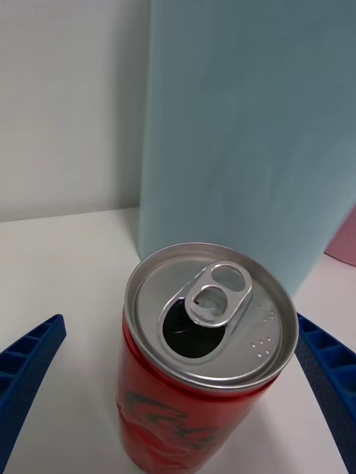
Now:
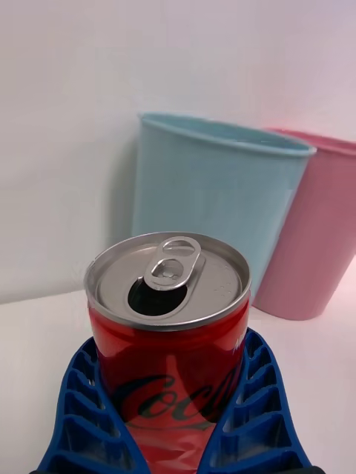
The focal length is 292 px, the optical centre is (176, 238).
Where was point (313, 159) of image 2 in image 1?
out of view
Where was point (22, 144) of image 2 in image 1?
out of view
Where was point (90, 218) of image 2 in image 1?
[89, 106]
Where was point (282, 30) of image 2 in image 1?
out of view
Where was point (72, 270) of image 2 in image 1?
[68, 186]
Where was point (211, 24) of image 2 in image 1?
out of view
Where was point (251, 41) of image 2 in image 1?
out of view
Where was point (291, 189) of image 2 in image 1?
out of view
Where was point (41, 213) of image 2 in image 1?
[10, 89]
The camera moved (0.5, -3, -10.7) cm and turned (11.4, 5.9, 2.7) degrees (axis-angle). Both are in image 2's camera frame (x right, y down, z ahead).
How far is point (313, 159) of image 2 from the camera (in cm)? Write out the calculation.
Same point in image 1: out of view, so can't triangulate
Depth ≈ 29.8 cm
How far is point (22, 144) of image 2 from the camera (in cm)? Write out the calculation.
Same point in image 1: out of view, so can't triangulate
Depth ≈ 27.0 cm
